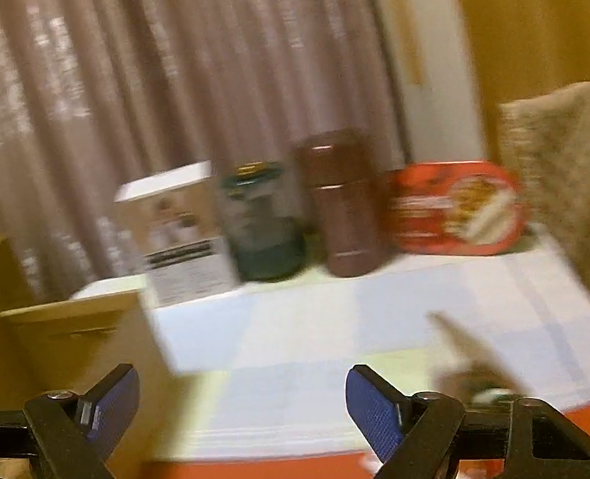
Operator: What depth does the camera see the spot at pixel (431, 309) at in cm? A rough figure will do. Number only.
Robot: 54
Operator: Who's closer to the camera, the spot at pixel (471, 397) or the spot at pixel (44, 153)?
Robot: spot at pixel (471, 397)
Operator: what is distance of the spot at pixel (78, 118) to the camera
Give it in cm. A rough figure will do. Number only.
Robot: 153
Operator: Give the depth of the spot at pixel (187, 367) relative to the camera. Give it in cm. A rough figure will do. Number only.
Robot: 54
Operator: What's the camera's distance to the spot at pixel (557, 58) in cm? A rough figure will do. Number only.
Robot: 63
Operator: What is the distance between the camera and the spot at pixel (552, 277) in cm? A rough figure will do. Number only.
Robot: 52
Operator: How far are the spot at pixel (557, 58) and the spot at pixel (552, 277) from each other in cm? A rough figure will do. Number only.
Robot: 37
